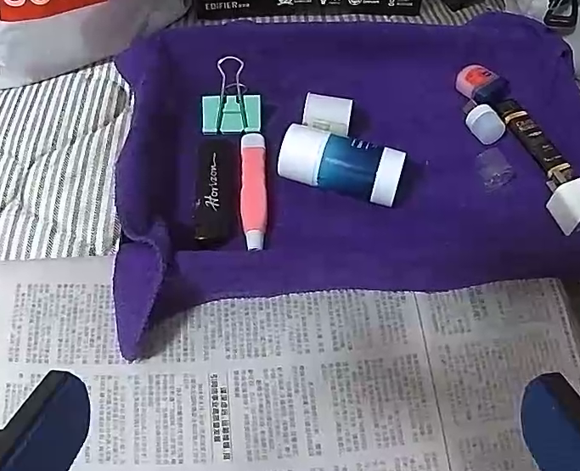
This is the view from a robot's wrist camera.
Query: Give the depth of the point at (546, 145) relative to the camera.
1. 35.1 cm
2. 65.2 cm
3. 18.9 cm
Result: 1. 35.1 cm
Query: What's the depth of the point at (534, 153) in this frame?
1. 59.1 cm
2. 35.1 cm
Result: 2. 35.1 cm
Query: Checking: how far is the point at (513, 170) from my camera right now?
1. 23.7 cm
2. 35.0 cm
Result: 2. 35.0 cm
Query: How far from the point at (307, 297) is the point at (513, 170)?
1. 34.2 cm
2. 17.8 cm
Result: 2. 17.8 cm
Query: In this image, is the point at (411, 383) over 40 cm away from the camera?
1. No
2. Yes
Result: 1. No
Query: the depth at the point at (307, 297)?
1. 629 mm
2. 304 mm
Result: 2. 304 mm
